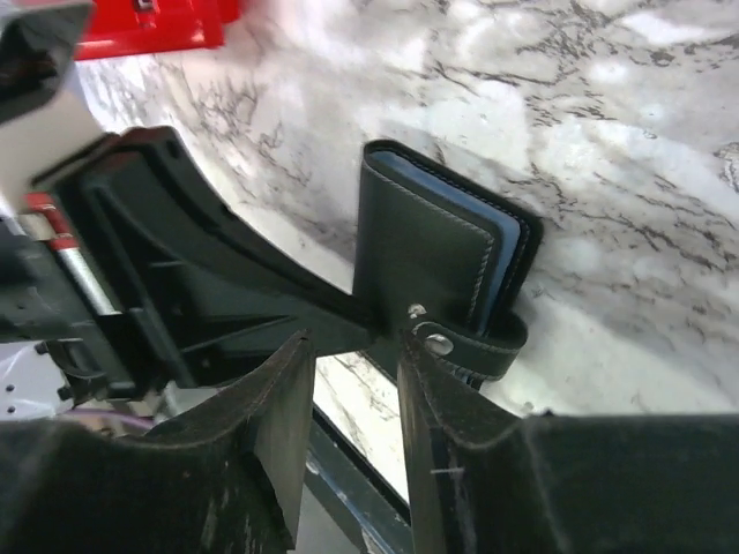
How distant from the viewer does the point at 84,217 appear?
5.69 inches

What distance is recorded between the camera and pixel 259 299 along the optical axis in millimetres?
181

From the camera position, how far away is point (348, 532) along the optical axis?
42.9cm

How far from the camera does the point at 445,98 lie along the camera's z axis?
0.517 ft

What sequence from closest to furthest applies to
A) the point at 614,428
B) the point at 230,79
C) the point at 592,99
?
the point at 614,428 < the point at 592,99 < the point at 230,79

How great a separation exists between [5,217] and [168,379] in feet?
0.28

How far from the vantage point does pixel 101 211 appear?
0.483 feet

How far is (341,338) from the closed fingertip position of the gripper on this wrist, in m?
0.05

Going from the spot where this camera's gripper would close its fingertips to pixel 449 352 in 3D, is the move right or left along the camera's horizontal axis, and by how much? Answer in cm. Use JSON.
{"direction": "right", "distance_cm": 3.4}

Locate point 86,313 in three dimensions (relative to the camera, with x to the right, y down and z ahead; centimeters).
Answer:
(-10.2, 1.2, 15.9)

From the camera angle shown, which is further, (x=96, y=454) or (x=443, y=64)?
(x=443, y=64)

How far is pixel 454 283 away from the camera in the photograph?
15.9 centimetres

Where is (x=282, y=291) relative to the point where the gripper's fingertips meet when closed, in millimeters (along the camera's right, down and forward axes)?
(-30, -15, 31)

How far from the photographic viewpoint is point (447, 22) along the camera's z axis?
145mm

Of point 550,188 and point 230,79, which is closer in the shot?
point 550,188

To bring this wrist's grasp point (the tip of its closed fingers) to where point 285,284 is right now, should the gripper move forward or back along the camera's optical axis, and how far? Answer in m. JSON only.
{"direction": "forward", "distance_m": 0.035}

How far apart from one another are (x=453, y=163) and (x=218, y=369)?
0.429 feet

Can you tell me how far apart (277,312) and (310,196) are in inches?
3.39

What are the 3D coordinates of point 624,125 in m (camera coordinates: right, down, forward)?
(0.067, -0.041, 0.119)

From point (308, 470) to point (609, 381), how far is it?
35.3 centimetres

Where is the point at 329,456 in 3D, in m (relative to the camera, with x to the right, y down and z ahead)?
(-0.038, 0.153, 0.392)

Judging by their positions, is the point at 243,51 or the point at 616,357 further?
the point at 243,51

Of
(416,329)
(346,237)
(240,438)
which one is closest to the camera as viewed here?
(240,438)

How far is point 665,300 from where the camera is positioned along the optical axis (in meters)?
0.13

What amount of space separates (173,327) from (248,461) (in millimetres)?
111

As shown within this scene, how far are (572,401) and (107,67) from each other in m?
0.48

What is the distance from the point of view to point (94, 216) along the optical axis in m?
0.15
